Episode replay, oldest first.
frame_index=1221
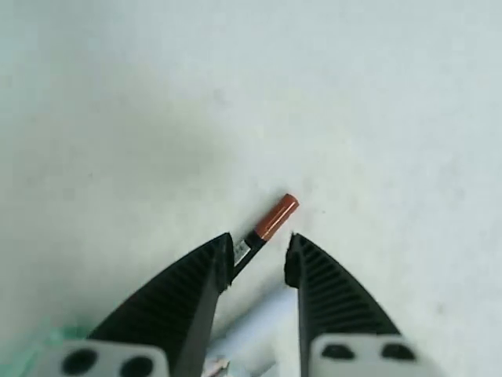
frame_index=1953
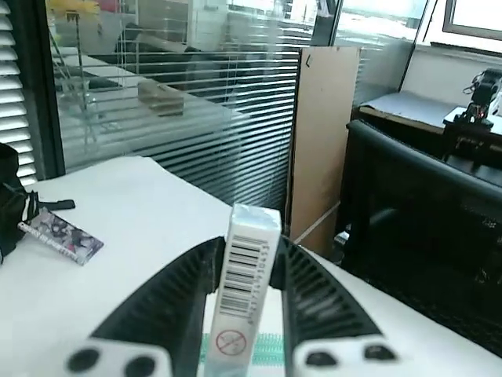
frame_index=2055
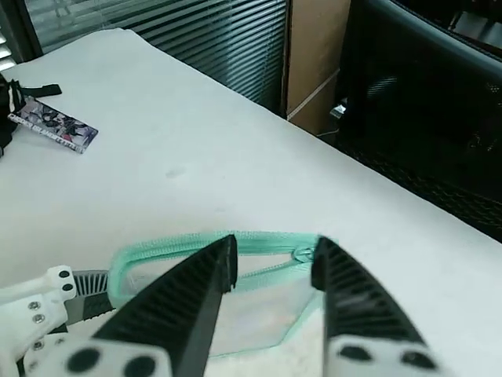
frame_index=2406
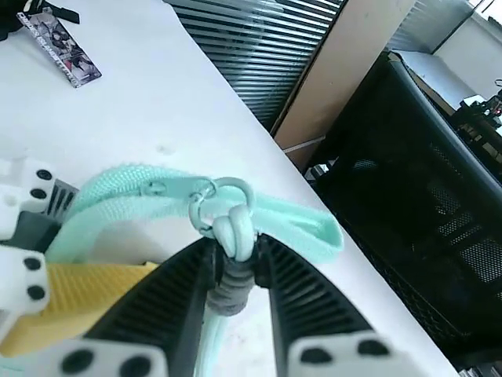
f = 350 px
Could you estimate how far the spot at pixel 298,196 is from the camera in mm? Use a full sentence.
The image puts the spot at pixel 298,196 at a depth of 544 mm.
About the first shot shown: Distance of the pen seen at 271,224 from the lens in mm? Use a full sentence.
The distance between the lens and the pen seen at 271,224 is 195 mm.
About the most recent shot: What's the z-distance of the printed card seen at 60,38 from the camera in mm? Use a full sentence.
The distance from the camera to the printed card seen at 60,38 is 452 mm.
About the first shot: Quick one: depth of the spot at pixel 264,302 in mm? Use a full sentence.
From where the picture was taken, the spot at pixel 264,302 is about 204 mm away.
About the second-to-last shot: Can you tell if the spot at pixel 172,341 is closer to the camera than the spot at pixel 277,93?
Yes
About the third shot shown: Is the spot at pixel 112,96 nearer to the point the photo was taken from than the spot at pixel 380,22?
No
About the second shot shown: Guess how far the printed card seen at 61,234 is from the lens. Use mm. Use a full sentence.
The printed card seen at 61,234 is at a depth of 495 mm.
